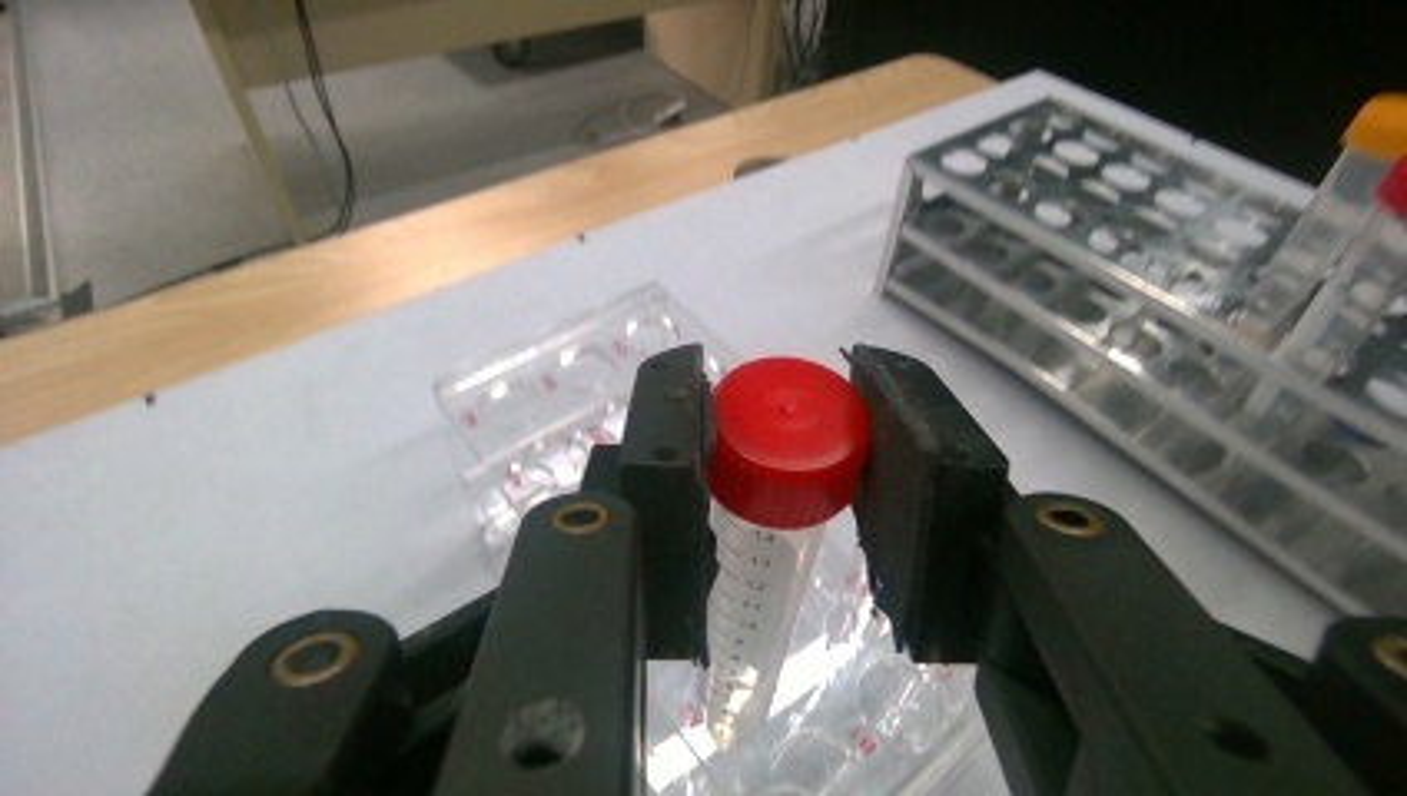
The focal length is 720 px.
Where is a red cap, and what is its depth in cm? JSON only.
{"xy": [788, 409], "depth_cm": 9.0}
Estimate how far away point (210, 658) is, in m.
0.217
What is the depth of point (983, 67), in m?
1.206
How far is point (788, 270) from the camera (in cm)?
36.1
